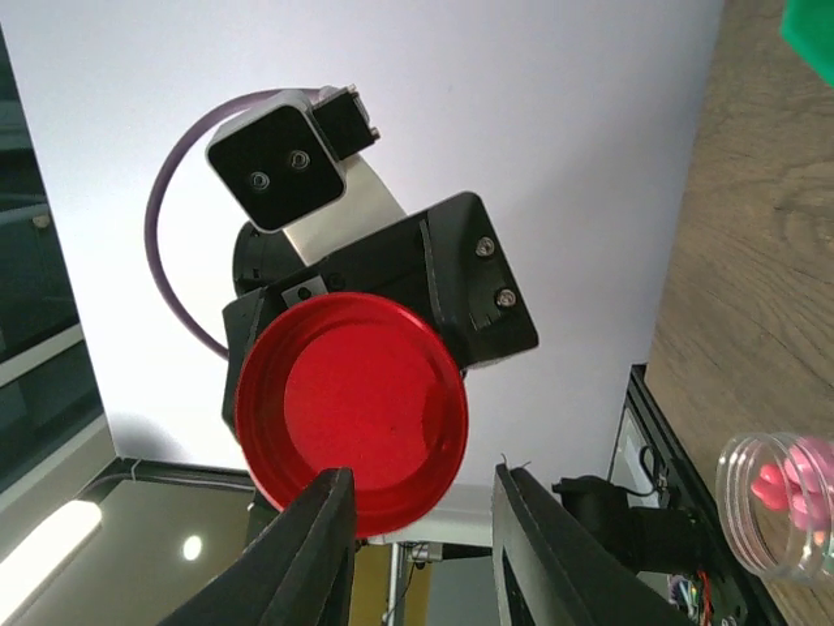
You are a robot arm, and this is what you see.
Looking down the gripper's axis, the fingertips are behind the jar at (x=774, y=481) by 11.7 centimetres.
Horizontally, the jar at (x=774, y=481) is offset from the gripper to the right.
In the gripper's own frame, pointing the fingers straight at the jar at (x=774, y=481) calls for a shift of 17.1 centimetres right and 10.6 centimetres down.
